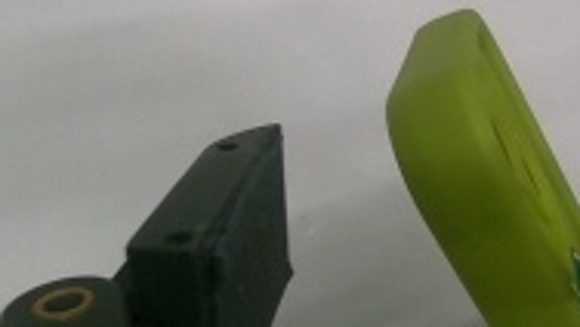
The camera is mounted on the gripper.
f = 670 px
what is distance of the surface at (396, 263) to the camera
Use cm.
Looks like 21.3 centimetres.
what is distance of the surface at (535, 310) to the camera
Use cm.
Looks like 9.7 centimetres.
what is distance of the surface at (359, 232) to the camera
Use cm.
Looks like 21.3 centimetres.
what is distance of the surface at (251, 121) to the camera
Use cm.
Looks like 21.5 centimetres.
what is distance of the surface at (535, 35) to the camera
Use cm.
Looks like 28.3 centimetres.
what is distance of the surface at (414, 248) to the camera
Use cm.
Looks like 21.8 centimetres.
